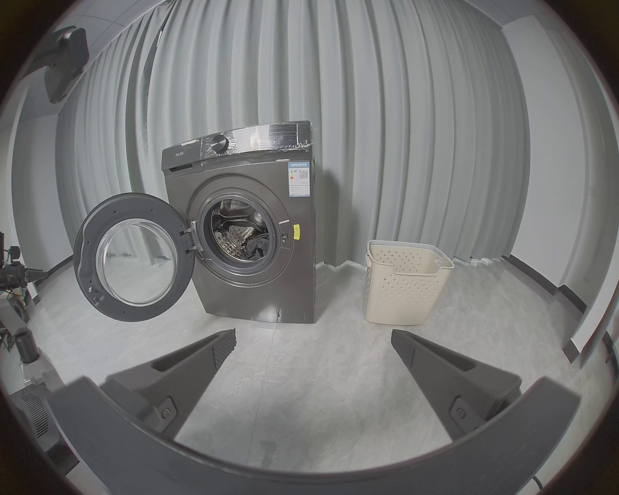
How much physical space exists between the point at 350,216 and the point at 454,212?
88.3cm

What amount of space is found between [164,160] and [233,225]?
0.500m

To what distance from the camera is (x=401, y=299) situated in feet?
2.221

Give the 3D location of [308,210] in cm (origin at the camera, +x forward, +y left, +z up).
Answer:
(55.4, 0.4, 12.5)

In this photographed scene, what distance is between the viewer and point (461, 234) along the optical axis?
1.152 m

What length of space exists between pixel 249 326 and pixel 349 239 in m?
0.920

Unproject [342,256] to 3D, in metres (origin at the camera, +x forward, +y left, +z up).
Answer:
(1.297, -0.257, -0.068)

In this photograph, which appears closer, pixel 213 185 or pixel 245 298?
pixel 213 185

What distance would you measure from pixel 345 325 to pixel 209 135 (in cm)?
99.8

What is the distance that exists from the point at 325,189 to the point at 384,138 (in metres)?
0.528

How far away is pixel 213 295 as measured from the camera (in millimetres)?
742

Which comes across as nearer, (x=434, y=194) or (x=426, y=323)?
(x=426, y=323)

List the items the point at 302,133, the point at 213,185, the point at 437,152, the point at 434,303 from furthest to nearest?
the point at 437,152, the point at 434,303, the point at 213,185, the point at 302,133

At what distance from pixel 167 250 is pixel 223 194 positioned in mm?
302

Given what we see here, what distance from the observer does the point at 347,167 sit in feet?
3.344

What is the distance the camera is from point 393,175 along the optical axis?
1.022 meters

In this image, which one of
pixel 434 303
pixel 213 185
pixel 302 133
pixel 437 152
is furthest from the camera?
pixel 437 152

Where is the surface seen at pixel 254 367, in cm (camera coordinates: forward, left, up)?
(57.1, 22.7, -49.2)

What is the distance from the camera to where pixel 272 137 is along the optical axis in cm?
45.6

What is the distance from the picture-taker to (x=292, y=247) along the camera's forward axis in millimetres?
614

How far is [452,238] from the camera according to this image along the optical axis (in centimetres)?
117.4

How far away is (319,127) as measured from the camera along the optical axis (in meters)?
0.927
